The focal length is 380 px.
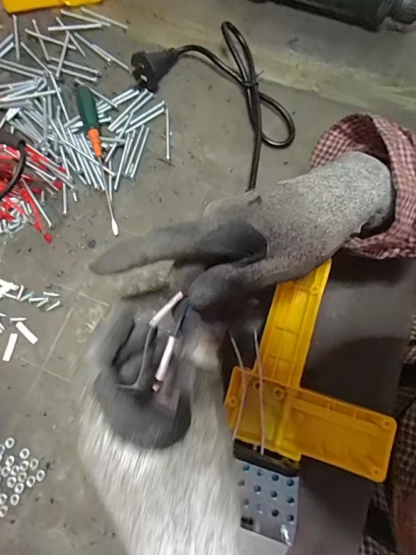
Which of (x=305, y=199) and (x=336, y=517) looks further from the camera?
(x=336, y=517)

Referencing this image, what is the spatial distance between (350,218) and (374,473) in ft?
0.579

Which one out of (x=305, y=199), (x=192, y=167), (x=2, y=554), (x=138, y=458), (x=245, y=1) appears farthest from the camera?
(x=245, y=1)

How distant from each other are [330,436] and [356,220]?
0.537 feet

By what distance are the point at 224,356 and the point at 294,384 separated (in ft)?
0.172

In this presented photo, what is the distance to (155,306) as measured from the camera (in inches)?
12.59

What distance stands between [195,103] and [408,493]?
1.206 ft

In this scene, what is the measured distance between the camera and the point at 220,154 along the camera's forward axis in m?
0.356

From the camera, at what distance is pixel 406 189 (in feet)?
0.766

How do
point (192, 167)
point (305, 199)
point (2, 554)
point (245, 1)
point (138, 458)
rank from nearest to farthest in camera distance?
point (138, 458) < point (305, 199) < point (2, 554) < point (192, 167) < point (245, 1)

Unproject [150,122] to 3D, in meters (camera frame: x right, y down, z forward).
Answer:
(-0.057, -0.153, 0.355)

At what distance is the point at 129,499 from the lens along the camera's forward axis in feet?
0.570

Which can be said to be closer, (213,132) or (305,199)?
(305,199)

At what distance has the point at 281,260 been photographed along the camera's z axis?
227mm

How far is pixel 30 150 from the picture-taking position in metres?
0.338

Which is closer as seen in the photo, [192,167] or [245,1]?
[192,167]

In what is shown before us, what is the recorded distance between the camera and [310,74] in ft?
1.254

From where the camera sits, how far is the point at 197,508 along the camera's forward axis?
0.175 m

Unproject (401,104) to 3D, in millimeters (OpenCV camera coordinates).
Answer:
(188, -171, 380)

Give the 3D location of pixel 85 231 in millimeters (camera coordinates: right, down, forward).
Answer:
(-112, -43, 329)

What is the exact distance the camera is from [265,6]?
1.322 feet

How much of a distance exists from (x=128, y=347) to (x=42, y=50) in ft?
1.094

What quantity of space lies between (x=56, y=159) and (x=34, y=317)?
0.490 ft
